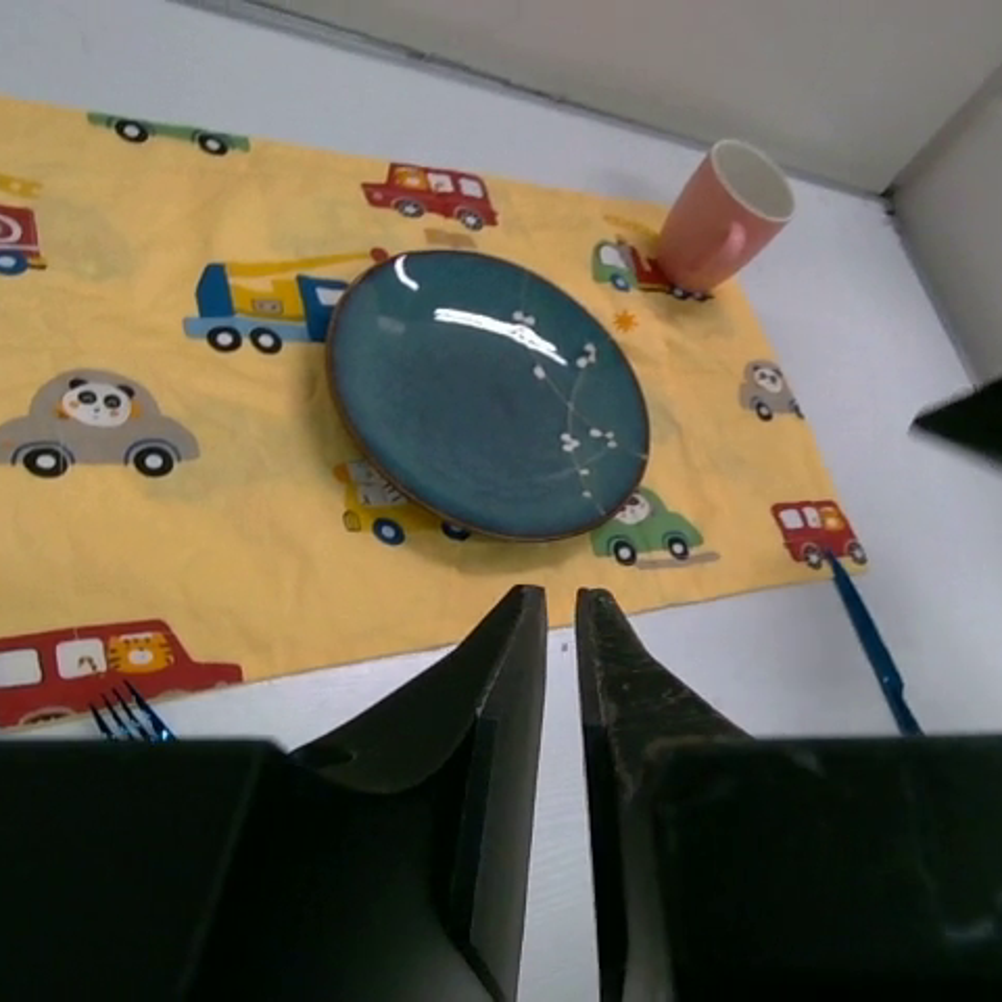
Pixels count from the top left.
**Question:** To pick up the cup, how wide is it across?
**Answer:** approximately 76 mm

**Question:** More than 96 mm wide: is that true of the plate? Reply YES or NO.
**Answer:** YES

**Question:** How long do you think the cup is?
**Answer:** approximately 117 mm

